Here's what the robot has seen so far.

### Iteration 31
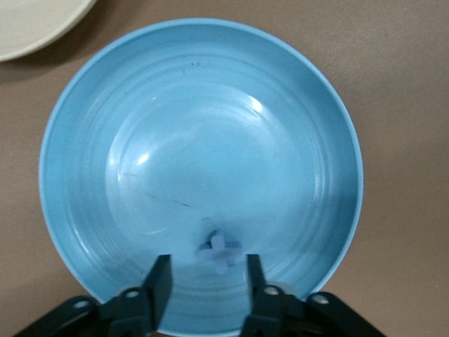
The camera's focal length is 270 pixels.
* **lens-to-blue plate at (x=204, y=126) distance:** 18.0 cm
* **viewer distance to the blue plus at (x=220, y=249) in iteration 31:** 18.7 cm

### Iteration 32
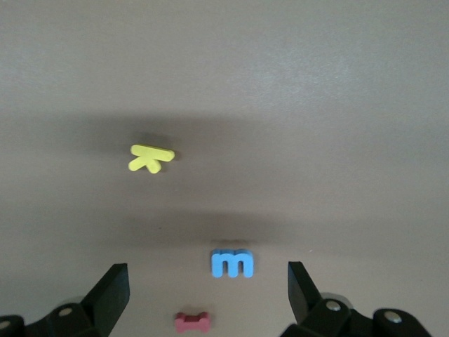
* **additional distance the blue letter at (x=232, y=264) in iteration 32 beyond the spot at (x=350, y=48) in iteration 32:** 3.6 cm
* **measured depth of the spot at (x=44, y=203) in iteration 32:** 23.5 cm
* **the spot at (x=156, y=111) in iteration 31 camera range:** 17.9 cm
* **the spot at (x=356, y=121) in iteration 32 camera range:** 21.3 cm
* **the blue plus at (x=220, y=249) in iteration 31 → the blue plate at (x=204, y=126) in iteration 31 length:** 8.5 cm
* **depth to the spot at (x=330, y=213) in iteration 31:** 17.6 cm
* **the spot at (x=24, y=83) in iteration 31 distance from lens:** 18.3 cm
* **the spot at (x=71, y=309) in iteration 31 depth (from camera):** 10.3 cm
